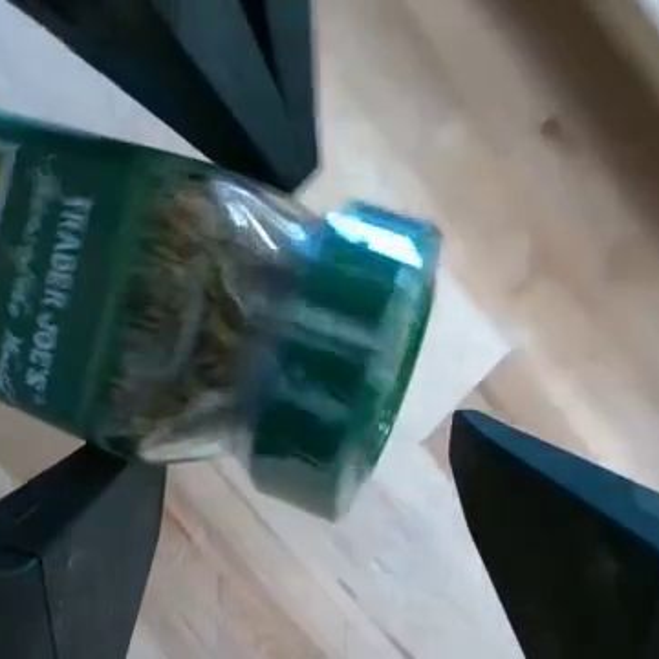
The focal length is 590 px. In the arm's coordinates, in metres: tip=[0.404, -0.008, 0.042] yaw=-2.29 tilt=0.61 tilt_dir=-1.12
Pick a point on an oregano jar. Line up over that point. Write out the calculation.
Oregano jar: pixel (119, 313)
Going straight down, the gripper lands at: (245, 437)
Offset right in the image ≈ -0.037 m
Offset up in the image ≈ 0.012 m
Image right, in the arm's axes = (cos(yaw), sin(yaw)) = (cos(-2.29), sin(-2.29)) = (-0.659, -0.752)
Image up, in the arm's axes = (-sin(yaw), cos(yaw)) = (0.752, -0.659)
Move = offset right × image right + offset up × image up = -0.037 × (-0.659, -0.752) + 0.012 × (0.752, -0.659) = (0.033, 0.020) m
Target = tip + move = (0.404, -0.008) + (0.033, 0.020) = (0.437, 0.012) m
Distance to move = √(0.033² + 0.020²) = 0.039 m
Already lined up (within 0.02 m)? 0.039 ≥ 0.02, so no
